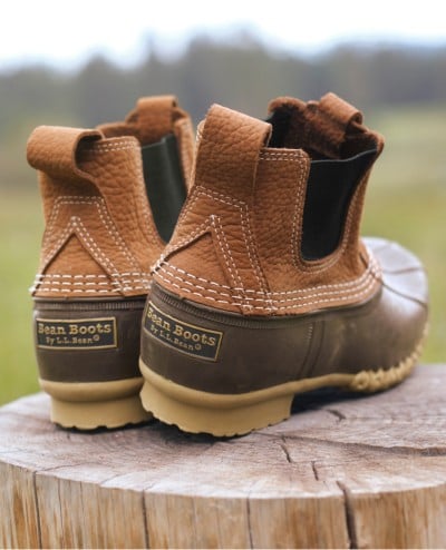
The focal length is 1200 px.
(1) Report the depth value at the leather upper @ (x=268, y=214). (in centimetres)
Solution: about 82.3 cm
(2) Report the depth value at the tan rubber outsole @ (x=251, y=403). (in centimetres)
Solution: about 84.6 cm
(3) Report the depth value at the leather pull loop @ (x=230, y=151). (in centimetres)
Solution: about 80.1 cm
(4) Report the depth value at pixel (x=32, y=455). (in centimetres)
Solution: about 83.7 cm
(5) Report the depth value at pixel (x=147, y=105). (in centimetres)
Solution: about 98.1 cm
(6) Report the depth value at pixel (x=341, y=221). (in centimetres)
Solution: about 88.9 cm
